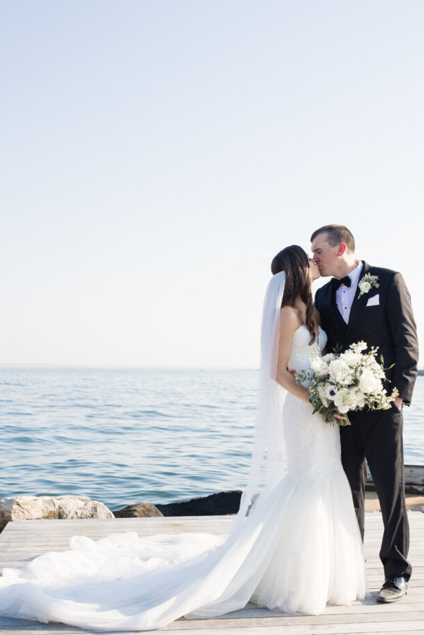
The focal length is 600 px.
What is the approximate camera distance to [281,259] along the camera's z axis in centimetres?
399

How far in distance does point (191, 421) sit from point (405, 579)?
66.0 feet

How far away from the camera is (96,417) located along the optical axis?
25.2m

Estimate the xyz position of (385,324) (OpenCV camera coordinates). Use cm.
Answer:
(114, 5, 399)

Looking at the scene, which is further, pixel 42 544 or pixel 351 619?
pixel 42 544

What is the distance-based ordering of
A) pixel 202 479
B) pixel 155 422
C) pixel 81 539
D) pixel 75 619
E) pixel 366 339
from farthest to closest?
pixel 155 422, pixel 202 479, pixel 81 539, pixel 366 339, pixel 75 619

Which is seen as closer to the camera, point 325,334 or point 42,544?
point 325,334

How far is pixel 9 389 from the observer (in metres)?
45.1

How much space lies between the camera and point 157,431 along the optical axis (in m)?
20.9

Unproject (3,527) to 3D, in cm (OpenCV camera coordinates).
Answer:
(-246, 248, 715)

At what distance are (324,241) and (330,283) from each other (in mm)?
333

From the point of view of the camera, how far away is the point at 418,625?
3.38m

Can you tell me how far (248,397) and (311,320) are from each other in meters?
35.4

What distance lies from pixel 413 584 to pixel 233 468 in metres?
9.84

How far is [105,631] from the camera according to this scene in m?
3.29

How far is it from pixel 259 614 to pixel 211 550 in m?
0.51

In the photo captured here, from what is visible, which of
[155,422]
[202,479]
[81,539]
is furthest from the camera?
[155,422]

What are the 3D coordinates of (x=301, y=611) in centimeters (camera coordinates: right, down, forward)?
(52, 171, 355)

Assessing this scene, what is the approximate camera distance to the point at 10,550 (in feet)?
16.1

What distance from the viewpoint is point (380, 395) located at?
11.8 feet

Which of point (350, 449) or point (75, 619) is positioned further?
point (350, 449)

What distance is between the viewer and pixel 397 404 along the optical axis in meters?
3.84

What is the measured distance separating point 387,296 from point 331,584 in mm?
1832
